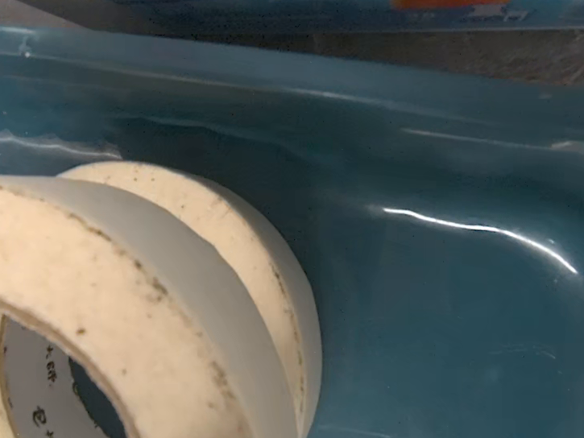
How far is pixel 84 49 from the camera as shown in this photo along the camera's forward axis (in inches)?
4.71

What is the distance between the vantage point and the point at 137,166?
15.4cm

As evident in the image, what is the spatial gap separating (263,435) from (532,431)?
0.112m

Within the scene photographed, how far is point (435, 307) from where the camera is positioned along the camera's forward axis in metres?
0.175

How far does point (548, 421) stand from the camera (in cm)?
16.9

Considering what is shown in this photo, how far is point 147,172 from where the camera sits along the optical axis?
15.3 cm

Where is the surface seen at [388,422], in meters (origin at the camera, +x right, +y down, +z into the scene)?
(0.029, 0.060, 0.178)

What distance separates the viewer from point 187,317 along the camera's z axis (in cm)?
8.4

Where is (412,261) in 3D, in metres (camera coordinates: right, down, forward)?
(0.036, 0.012, 0.176)

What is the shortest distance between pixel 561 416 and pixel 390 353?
1.90 inches

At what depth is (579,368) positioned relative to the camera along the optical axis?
6.59 inches

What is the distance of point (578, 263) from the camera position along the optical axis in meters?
0.165

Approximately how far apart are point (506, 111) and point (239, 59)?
50 mm

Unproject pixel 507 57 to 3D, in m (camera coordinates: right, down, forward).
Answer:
(0.061, -0.044, 0.170)

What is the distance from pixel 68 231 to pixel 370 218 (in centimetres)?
11.0

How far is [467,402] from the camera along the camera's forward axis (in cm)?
17.4

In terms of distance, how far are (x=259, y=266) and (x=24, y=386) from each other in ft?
0.283
